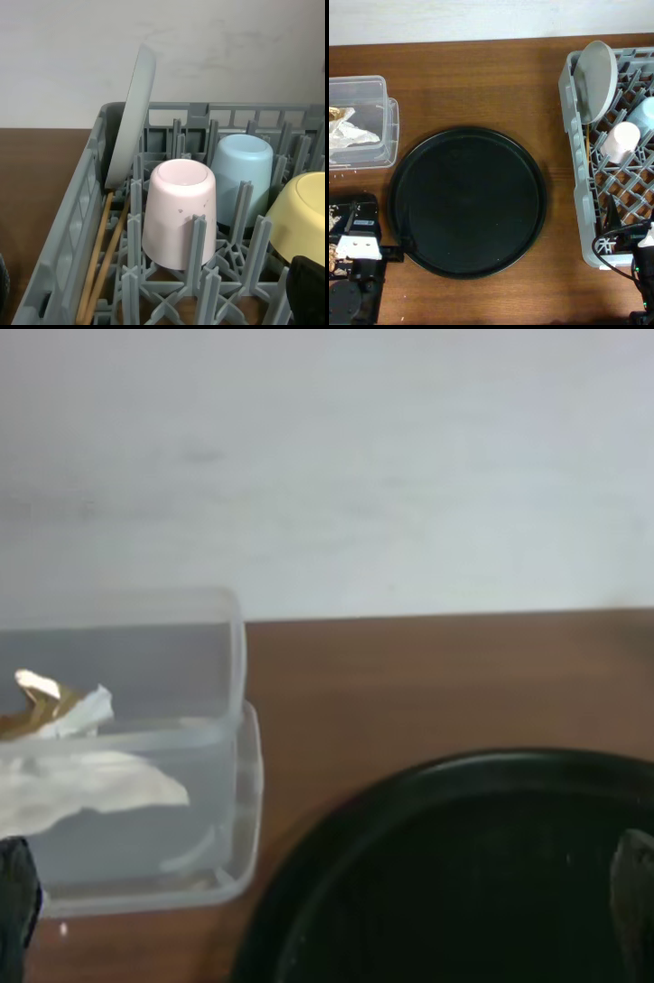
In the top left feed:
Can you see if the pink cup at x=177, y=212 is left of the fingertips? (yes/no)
No.
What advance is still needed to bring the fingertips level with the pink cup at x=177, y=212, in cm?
13.3 cm or so.
